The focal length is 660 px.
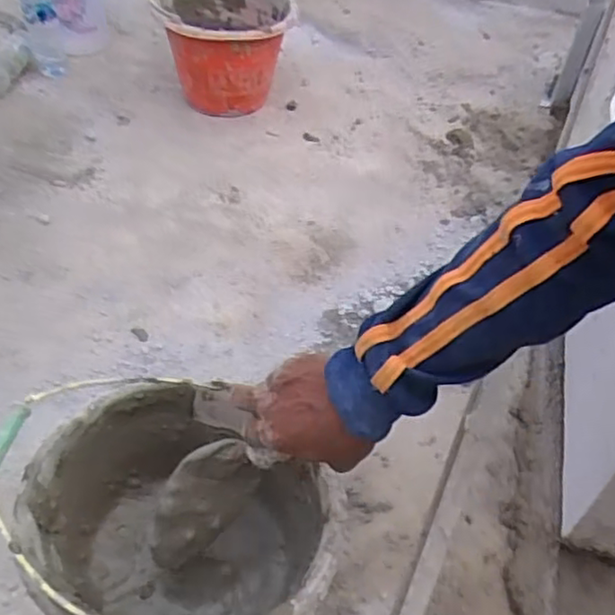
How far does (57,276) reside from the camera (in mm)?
1050

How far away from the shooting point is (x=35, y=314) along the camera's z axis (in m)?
0.986

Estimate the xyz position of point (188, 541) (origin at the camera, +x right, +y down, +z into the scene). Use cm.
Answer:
(-11.0, 21.5, 58.7)

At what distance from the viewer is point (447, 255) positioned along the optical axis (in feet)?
3.837

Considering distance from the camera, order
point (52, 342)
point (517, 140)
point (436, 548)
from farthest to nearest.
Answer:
1. point (517, 140)
2. point (52, 342)
3. point (436, 548)

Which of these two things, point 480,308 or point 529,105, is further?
point 529,105

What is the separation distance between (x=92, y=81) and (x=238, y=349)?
870 millimetres

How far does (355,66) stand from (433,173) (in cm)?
47.0

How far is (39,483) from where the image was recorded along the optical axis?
0.587 m

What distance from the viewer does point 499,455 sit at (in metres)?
0.861

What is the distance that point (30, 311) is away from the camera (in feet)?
3.256

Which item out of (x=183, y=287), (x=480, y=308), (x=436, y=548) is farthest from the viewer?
(x=183, y=287)

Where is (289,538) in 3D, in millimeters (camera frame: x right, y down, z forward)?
(-20, 250, 702)

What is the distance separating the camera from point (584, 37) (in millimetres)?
1438

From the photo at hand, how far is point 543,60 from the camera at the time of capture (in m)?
1.773

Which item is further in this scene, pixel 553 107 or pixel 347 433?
pixel 553 107

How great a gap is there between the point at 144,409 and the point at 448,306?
0.372 meters

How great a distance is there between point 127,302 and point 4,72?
2.811ft

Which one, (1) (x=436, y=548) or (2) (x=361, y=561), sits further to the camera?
(2) (x=361, y=561)

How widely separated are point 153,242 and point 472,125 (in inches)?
30.59

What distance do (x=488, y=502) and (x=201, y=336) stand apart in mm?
463

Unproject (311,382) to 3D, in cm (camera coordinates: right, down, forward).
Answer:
(0.2, 5.5, 48.3)

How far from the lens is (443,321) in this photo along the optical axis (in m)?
0.411
